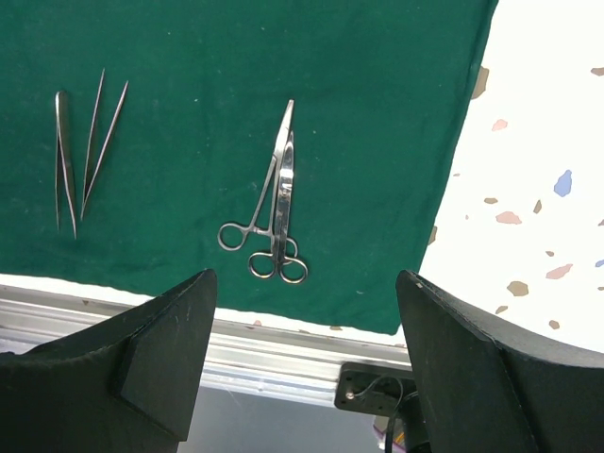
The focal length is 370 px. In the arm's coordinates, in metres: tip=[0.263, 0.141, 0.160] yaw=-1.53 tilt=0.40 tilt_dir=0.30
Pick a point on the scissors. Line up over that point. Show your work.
Scissors: pixel (284, 136)
Going straight down, the gripper lands at: (329, 164)
Gap right in the picture: about -0.033 m
Gap up in the picture: about 0.021 m
Picture right, in the arm's axes = (cos(yaw), sin(yaw)) = (cos(-1.53), sin(-1.53)) = (0.041, -0.999)
Picture up, in the arm's axes = (-sin(yaw), cos(yaw)) = (0.999, 0.041)
Move = gap right * picture right + gap up * picture up = -0.033 * (0.041, -0.999) + 0.021 * (0.999, 0.041) = (0.020, 0.034) m
Target = tip + move = (0.263, 0.141) + (0.020, 0.034) = (0.283, 0.175) m
Length of the move = sqrt(0.020^2 + 0.034^2) = 0.039 m
Already lined up (within 0.02 m)? 0.039 >= 0.02, so no
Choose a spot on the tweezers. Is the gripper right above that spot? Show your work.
Tweezers: pixel (63, 170)
Going straight down, the gripper lands at: (329, 164)
Gap right in the picture: about -0.218 m
Gap up in the picture: about -0.009 m
Picture right, in the arm's axes = (cos(yaw), sin(yaw)) = (cos(-1.53), sin(-1.53)) = (0.041, -0.999)
Picture up, in the arm's axes = (-sin(yaw), cos(yaw)) = (0.999, 0.041)
Move = gap right * picture right + gap up * picture up = -0.218 * (0.041, -0.999) + (-0.009) * (0.999, 0.041) = (-0.018, 0.217) m
Target = tip + move = (0.263, 0.141) + (-0.018, 0.217) = (0.245, 0.358) m
Length of the move = sqrt((-0.018)^2 + 0.217^2) = 0.218 m
Lined up (within 0.02 m)? 0.218 >= 0.02, so no
